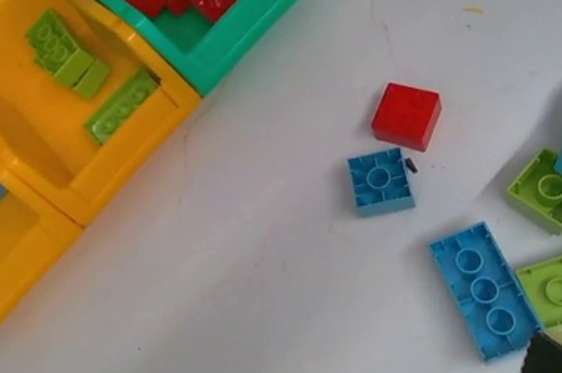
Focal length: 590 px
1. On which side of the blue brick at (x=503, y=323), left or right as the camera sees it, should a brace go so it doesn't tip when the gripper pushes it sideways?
right
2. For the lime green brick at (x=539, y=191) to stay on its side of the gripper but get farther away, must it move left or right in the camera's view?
right
